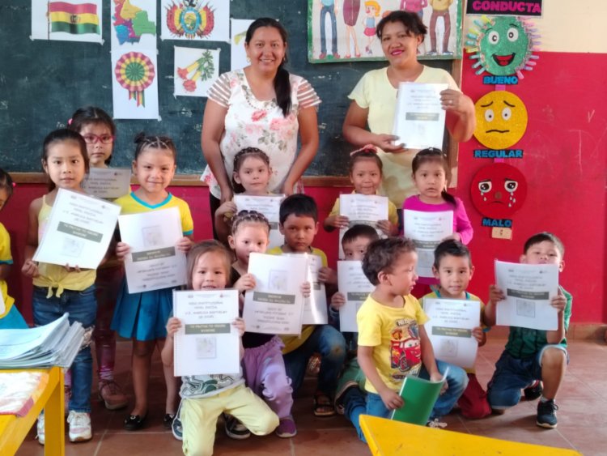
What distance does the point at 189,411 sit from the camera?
8.27 ft

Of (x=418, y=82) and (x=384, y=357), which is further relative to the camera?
(x=418, y=82)

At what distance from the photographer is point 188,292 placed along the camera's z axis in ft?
7.98

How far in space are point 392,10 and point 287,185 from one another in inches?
50.9

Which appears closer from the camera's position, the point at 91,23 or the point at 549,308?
the point at 549,308

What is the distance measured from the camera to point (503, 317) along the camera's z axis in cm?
286

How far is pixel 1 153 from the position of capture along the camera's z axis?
371 centimetres

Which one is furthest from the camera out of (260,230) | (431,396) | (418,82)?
(418,82)

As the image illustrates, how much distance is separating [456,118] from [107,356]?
206 centimetres

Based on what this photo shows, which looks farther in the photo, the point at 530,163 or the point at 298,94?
the point at 530,163

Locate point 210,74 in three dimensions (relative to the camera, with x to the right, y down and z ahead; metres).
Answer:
(-0.53, -0.87, 3.74)

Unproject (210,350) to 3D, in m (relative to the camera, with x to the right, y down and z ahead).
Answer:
(-0.35, 0.46, 2.47)

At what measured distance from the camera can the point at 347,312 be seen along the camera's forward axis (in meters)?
2.90

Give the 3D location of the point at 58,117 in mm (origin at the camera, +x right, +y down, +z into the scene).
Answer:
(-1390, -625, 3727)

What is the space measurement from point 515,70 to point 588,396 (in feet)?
6.19

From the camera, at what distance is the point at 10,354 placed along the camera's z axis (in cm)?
174

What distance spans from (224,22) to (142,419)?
2.19m

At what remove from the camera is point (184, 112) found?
149 inches

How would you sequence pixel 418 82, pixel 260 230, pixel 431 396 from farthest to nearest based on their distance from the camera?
pixel 418 82
pixel 260 230
pixel 431 396

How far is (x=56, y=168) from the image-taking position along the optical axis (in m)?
2.62

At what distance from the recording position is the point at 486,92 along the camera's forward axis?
154 inches

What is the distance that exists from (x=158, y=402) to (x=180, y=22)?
6.78 feet

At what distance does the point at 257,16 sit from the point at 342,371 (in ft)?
6.68
